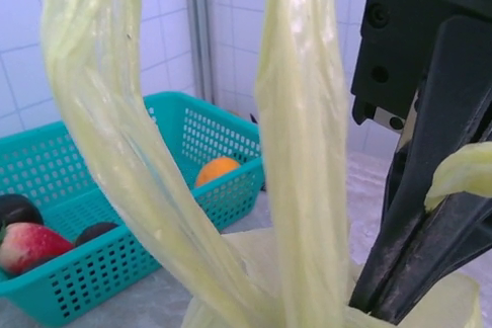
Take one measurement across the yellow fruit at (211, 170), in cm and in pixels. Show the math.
Real size ≈ 5.1 cm
Edge pixels: (198, 177), (233, 159)
Size in pixels = √((233 - 198)² + (177 - 159)²) = 39 px
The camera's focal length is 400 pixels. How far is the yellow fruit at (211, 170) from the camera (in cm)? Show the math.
Depth = focal length × real size / size in pixels = 400 × 5.1 / 39 = 52.3 cm
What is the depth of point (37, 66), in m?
0.53
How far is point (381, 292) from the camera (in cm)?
8.1
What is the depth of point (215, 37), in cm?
80.8
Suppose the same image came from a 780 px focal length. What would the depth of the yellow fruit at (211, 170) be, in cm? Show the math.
Depth = focal length × real size / size in pixels = 780 × 5.1 / 39 = 102.0 cm
